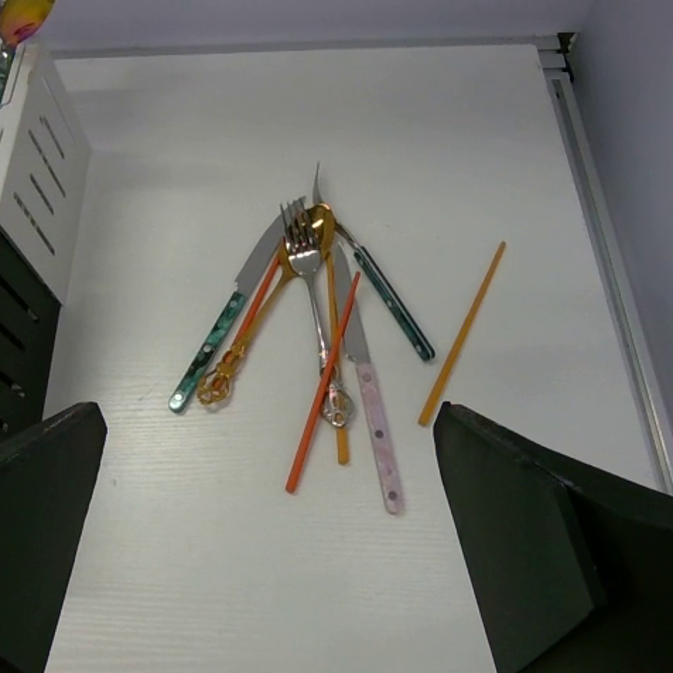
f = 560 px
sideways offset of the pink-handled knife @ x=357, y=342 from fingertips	Right: 3 inches.
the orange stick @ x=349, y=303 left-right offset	Right: 3 inches.
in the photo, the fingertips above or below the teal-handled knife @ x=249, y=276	Below.
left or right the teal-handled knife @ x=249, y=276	Left.
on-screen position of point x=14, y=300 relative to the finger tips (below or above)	Above.
